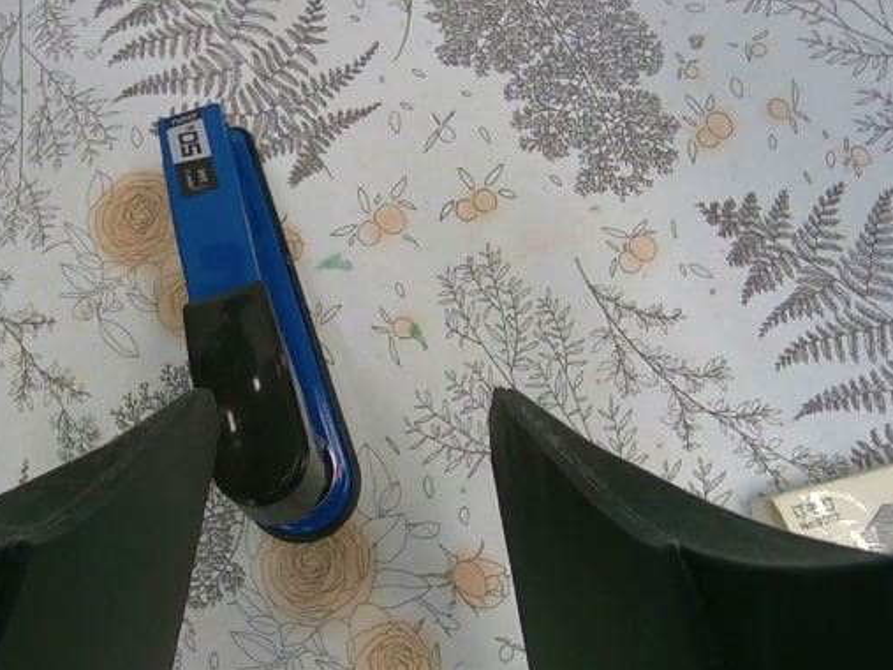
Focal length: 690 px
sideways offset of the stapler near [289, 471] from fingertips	0.6 in to the left
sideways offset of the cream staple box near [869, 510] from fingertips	6.3 in to the right
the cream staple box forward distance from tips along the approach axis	0.4 in
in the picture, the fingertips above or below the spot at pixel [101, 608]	above
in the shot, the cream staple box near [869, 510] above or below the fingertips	below
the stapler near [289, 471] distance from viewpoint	7.0 in
